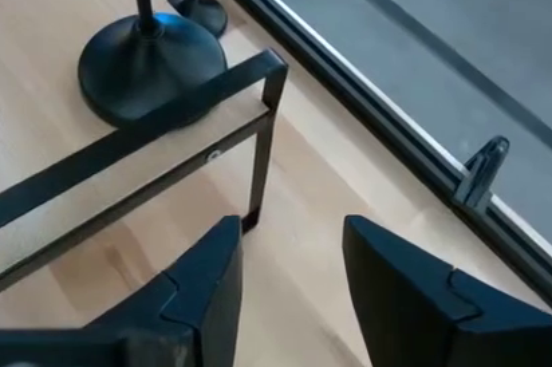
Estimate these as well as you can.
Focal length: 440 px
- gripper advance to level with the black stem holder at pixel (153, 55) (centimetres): 10.0
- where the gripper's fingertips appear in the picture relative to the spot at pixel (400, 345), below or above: above
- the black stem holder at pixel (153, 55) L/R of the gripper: left
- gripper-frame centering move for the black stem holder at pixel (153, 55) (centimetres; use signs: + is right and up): [-5.8, 3.4]
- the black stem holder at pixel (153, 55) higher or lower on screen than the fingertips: higher
